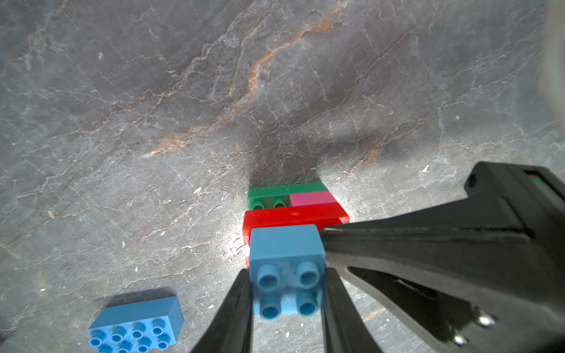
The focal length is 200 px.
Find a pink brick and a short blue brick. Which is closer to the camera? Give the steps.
Pink brick: at (318, 197), depth ~ 14.3 cm
Short blue brick: at (142, 326), depth ~ 16.6 cm
Depths: 14.3 < 16.6
Closer to the camera: pink brick
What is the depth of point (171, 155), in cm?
15.1
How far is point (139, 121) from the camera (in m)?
0.14
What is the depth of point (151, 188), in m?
0.16
